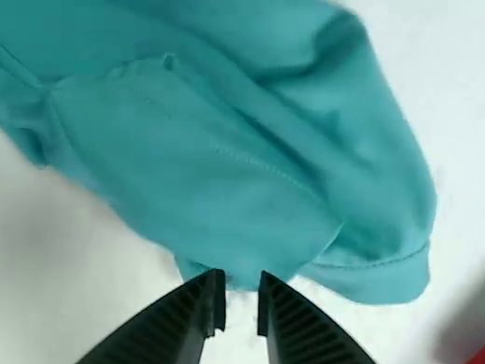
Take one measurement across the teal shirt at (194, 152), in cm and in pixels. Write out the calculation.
Actual size ~ 20.3 cm
Endpoints: (23, 152), (421, 152)
Apparent size = 421 - 23 = 398 px
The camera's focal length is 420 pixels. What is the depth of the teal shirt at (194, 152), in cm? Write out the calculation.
Depth = focal length * actual size / apparent size = 420 * 20.3 / 398 = 21.4 cm
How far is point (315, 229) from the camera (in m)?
0.215
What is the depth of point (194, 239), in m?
0.216
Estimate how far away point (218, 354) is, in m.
0.249
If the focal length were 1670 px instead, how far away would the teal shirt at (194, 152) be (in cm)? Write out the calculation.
Depth = focal length * actual size / apparent size = 1670 * 20.3 / 398 = 85.2 cm
